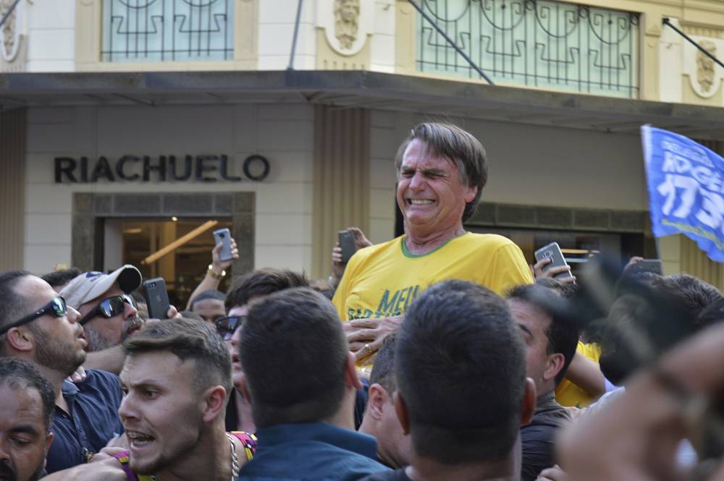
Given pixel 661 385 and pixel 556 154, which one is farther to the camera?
pixel 556 154

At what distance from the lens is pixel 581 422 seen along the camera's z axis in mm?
1113

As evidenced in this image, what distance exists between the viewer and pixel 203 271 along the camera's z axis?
572 inches

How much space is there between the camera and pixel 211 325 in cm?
393

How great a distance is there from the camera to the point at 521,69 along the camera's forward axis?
591 inches

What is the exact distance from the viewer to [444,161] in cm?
455

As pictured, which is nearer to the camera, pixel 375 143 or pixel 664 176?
pixel 664 176

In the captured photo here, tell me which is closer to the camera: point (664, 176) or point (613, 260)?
point (613, 260)

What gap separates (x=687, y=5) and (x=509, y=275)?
12.8 meters

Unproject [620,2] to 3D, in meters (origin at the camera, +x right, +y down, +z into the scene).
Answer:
(3.47, -3.19, 15.42)

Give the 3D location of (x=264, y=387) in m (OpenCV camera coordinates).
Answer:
(-0.23, 0.35, 2.73)

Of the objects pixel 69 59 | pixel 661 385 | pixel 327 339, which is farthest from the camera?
pixel 69 59

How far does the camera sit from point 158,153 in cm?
1425

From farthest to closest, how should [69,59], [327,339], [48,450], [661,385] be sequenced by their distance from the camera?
[69,59], [48,450], [327,339], [661,385]

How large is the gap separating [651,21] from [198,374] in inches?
521

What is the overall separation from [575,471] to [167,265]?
14.0 metres

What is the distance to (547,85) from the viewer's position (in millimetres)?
15109

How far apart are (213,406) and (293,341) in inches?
36.9

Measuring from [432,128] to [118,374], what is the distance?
86.6 inches

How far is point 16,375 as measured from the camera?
3.96m

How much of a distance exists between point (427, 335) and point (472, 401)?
0.17 meters

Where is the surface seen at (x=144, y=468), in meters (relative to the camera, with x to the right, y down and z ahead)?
(-0.65, 0.69, 3.46)

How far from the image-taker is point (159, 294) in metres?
6.64
